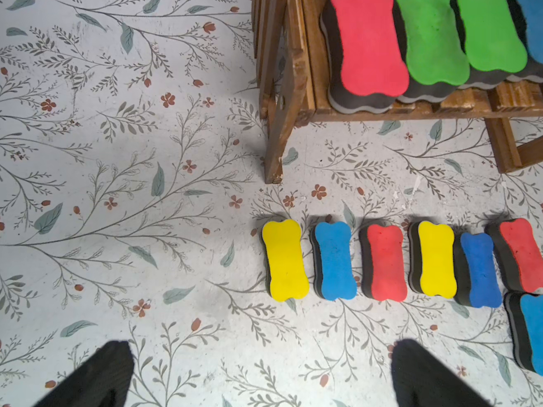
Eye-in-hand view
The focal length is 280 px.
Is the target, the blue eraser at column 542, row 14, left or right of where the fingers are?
right
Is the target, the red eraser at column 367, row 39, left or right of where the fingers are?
right
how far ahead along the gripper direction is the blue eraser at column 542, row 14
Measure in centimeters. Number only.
13
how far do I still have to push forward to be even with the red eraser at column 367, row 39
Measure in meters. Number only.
0.11
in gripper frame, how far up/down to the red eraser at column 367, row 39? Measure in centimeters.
9 up
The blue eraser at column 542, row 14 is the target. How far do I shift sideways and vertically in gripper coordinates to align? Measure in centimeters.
17 to the right, 10 up
